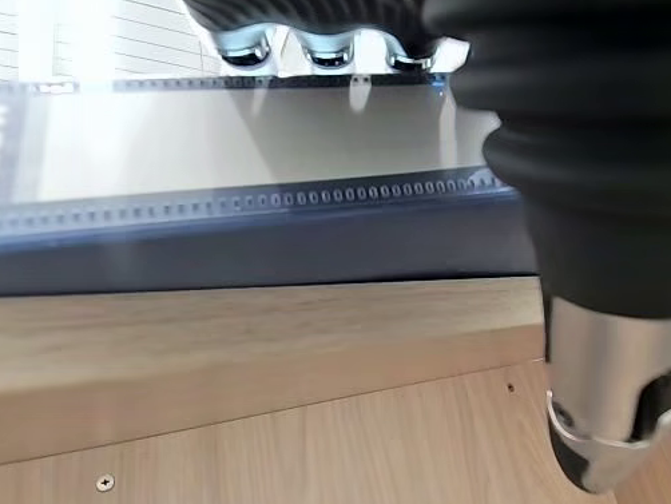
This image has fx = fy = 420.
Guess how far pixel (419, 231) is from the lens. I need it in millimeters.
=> approx. 106 millimeters
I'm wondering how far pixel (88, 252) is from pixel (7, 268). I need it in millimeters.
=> approx. 16 millimeters
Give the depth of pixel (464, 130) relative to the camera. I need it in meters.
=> approx. 0.111 meters
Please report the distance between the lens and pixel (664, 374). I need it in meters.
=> approx. 0.068 meters
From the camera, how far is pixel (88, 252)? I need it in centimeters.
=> approx. 9.8 centimeters
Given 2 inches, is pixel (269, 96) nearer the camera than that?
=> no
